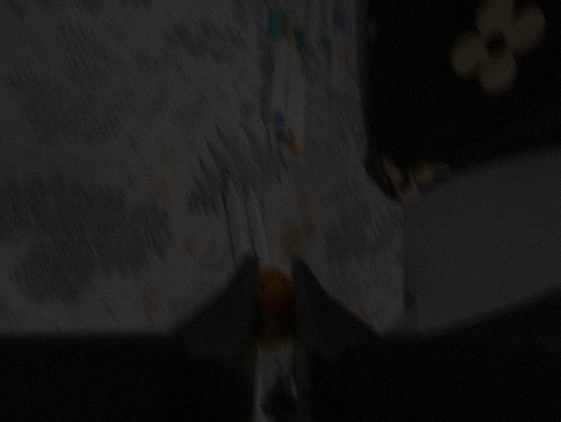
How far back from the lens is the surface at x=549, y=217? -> Approx. 26.0 in.
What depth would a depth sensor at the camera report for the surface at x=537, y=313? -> Approx. 5.2 in.
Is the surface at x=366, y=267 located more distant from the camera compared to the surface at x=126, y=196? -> Yes.
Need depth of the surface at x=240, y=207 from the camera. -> Approx. 14.6 in.
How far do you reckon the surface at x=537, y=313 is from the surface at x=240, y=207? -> Approx. 10.9 in.
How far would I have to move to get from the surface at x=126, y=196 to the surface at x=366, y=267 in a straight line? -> Approx. 17.5 in.
